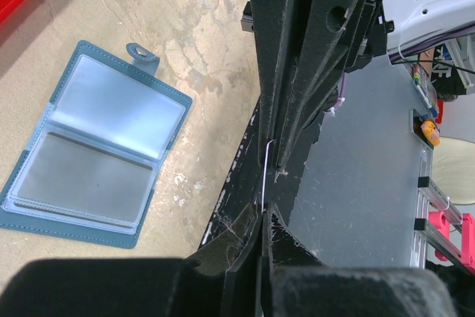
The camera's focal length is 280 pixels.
Question: How much left-right adjustment before the fingers are lined up with the blue card holder seen at 78,191, in meters?
Answer: left by 0.16

Question: tcp to the blue card holder seen at 78,191 along the approach axis, how far
Measure in meters. Number only.
Answer: 0.05

